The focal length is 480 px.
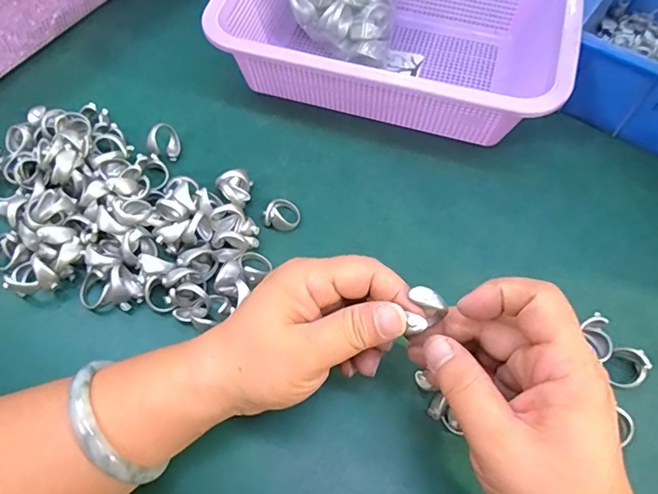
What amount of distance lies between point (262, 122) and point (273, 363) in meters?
0.242

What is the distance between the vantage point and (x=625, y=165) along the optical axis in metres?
0.382

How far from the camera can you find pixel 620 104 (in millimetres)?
374

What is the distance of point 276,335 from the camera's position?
0.224 meters

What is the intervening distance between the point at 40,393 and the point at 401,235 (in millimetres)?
244

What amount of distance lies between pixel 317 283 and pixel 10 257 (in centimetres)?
23.2

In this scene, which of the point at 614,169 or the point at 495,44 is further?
the point at 495,44

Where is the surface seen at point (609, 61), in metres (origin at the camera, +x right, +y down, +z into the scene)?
(0.202, -0.134, 0.355)

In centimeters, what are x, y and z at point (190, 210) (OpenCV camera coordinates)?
(-9.8, -2.5, 32.9)

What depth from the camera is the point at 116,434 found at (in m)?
0.220

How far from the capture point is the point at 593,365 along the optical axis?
0.657ft

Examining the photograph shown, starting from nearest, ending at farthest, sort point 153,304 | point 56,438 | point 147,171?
1. point 56,438
2. point 153,304
3. point 147,171

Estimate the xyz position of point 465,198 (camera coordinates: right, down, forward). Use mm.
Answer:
(103, -37, 366)

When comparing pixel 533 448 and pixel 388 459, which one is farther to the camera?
pixel 388 459

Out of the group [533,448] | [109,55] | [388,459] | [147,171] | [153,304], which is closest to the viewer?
[533,448]

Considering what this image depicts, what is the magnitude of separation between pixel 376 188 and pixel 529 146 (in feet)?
0.427

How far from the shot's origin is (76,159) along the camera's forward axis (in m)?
0.333

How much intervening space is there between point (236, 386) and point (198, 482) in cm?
7.8

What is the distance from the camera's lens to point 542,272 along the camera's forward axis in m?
0.339

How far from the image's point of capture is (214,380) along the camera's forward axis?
0.731 feet

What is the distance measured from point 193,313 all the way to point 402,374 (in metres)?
0.140

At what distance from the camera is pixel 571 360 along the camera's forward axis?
0.201 metres

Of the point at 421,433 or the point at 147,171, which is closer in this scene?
the point at 421,433
